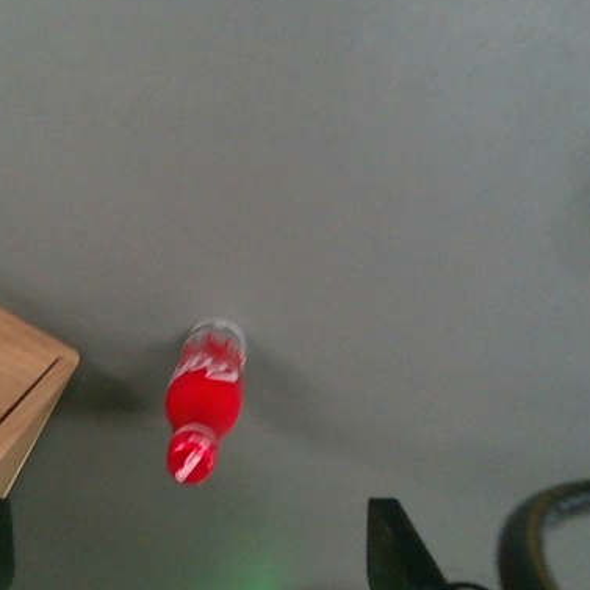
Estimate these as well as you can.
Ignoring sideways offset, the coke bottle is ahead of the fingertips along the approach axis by 23.6 cm.
